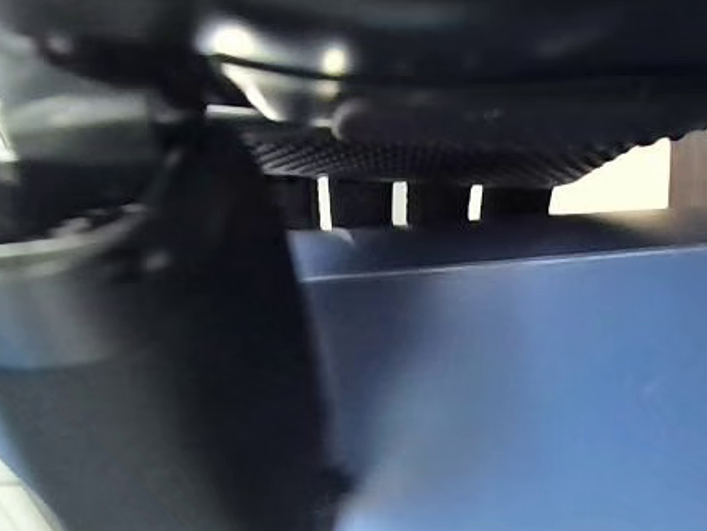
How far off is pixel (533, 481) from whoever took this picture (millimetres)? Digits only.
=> 73
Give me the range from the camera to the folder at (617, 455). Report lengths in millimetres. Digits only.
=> 67
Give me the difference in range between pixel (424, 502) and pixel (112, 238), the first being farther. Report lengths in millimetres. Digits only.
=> 34
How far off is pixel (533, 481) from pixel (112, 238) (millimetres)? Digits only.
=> 67
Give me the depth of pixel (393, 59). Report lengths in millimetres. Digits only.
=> 52
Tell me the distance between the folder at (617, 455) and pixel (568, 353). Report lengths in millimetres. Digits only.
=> 21
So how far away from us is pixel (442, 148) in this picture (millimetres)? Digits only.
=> 69
